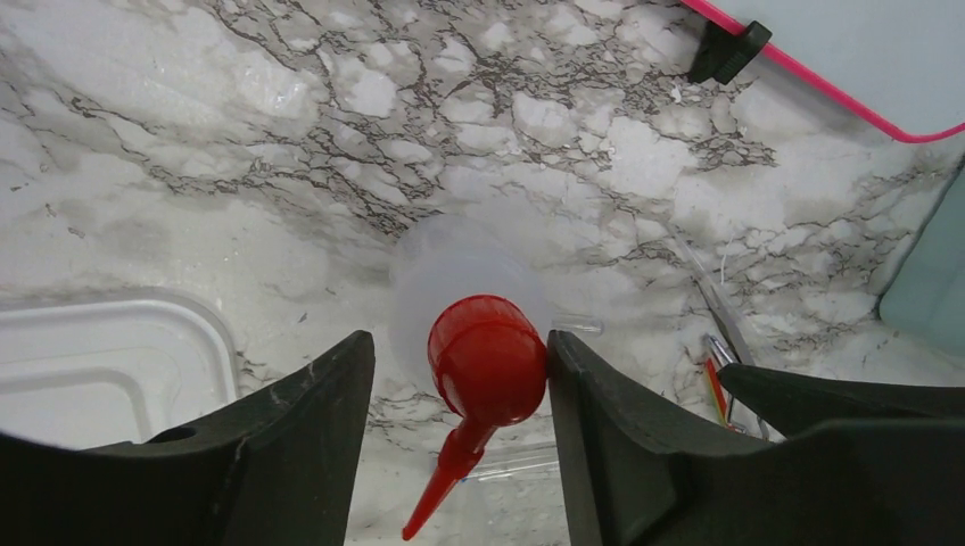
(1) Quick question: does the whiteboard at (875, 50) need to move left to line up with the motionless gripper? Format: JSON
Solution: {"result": true}
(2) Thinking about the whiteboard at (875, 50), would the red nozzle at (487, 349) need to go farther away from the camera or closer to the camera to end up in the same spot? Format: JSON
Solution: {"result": "farther"}
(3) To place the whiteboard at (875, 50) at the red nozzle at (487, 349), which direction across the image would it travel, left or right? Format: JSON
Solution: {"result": "left"}
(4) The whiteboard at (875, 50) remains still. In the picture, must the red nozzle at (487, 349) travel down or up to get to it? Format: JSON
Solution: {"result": "up"}
